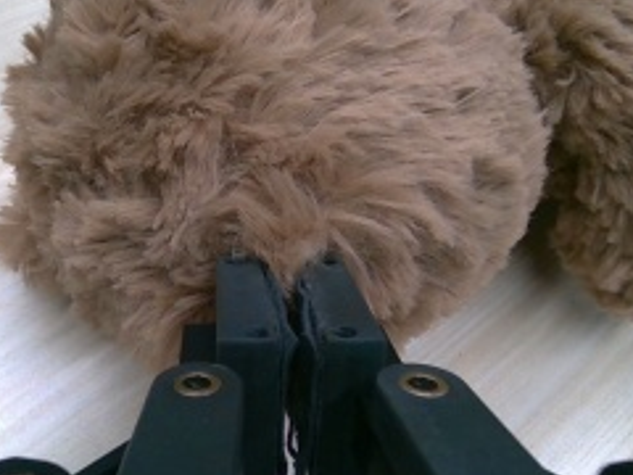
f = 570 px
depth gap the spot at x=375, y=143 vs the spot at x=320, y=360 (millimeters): 32
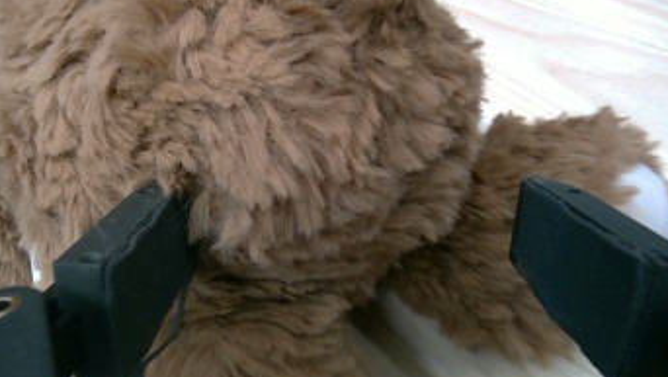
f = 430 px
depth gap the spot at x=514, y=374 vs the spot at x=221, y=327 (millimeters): 45
